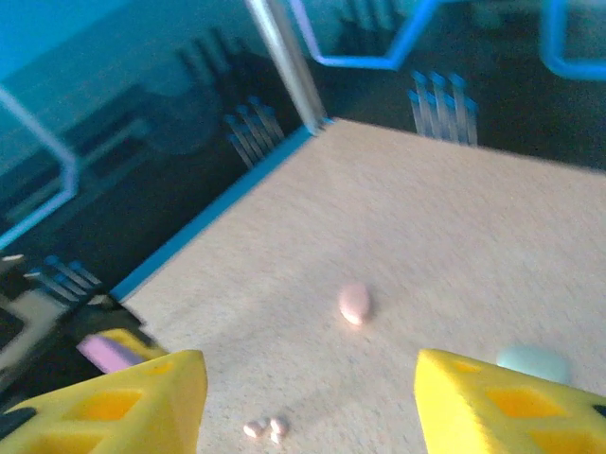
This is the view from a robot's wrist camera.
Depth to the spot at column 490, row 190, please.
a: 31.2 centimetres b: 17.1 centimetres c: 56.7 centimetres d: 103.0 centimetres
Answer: c
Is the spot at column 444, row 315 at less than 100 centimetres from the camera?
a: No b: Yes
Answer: b
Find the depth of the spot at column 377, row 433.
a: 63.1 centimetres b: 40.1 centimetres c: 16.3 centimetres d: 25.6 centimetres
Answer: b
